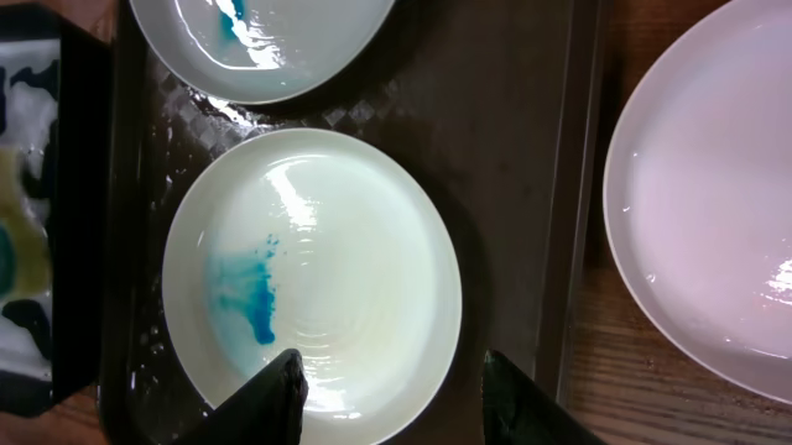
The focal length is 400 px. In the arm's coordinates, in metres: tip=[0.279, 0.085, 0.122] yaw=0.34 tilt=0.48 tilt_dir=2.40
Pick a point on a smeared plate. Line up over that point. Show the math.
Smeared plate: pixel (314, 278)
Spot straight below the gripper: (448, 283)
Error right in the image: about -0.081 m
Error up in the image: about -0.001 m
Image right, in the arm's axes = (cos(yaw), sin(yaw)) = (cos(0.34), sin(0.34)) = (0.943, 0.333)
Image up, in the arm's axes = (-sin(yaw), cos(yaw)) = (-0.333, 0.943)
Move = error right * image right + error up * image up = -0.081 * (0.943, 0.333) + (-0.001) * (-0.333, 0.943) = (-0.076, -0.028) m
Goal = tip + move = (0.279, 0.085) + (-0.076, -0.028) = (0.203, 0.057) m
Distance to move = sqrt((-0.076)^2 + (-0.028)^2) = 0.081 m
Lined up already (within 0.02 m)? 0.081 >= 0.02, so no
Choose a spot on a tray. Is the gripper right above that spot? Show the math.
Tray: pixel (520, 147)
Spot straight below the gripper: (448, 283)
Error right in the image: about 0.037 m
Error up in the image: about 0.073 m
Image right, in the arm's axes = (cos(yaw), sin(yaw)) = (cos(0.34), sin(0.34)) = (0.943, 0.333)
Image up, in the arm's axes = (-sin(yaw), cos(yaw)) = (-0.333, 0.943)
Move = error right * image right + error up * image up = 0.037 * (0.943, 0.333) + 0.073 * (-0.333, 0.943) = (0.011, 0.081) m
Goal = tip + move = (0.279, 0.085) + (0.011, 0.081) = (0.290, 0.166) m
Distance to move = sqrt(0.011^2 + 0.081^2) = 0.082 m
Lined up (within 0.02 m)? 0.082 >= 0.02, so no
